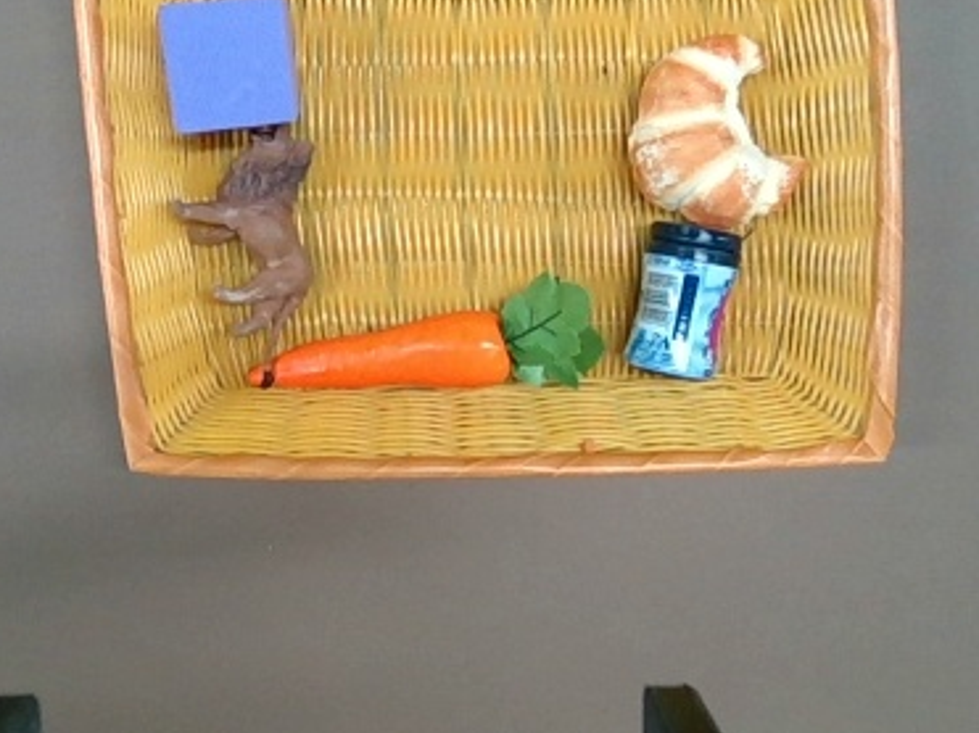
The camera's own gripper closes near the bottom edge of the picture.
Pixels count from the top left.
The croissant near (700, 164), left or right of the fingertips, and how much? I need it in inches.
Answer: right: 6.2
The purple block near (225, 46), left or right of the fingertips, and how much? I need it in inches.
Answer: left: 3.0
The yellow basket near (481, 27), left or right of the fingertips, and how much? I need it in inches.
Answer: right: 2.0
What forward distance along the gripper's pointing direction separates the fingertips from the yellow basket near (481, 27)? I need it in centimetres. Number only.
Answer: 40.4
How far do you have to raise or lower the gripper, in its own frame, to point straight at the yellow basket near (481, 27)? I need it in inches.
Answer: up: 7.0
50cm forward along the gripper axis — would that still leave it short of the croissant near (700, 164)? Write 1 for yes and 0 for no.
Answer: 0
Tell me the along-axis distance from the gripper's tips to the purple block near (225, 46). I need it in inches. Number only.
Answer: 13.5
